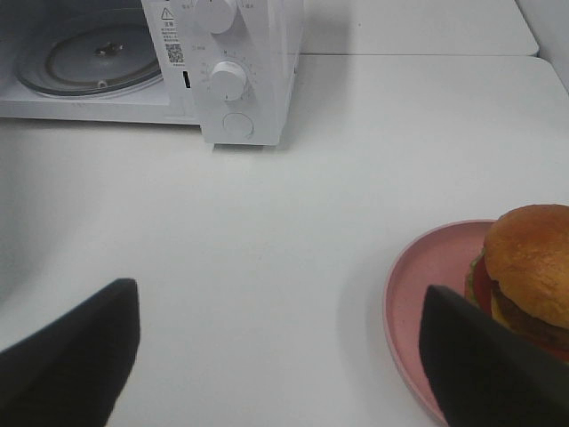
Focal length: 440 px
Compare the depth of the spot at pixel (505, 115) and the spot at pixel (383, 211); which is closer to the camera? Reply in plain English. The spot at pixel (383, 211) is closest.
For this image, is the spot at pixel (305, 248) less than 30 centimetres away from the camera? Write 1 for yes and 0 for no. 0
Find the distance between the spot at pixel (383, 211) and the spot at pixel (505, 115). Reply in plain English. Straight line: 21.6 centimetres.
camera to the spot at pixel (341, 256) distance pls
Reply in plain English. Maybe 42.3 centimetres.
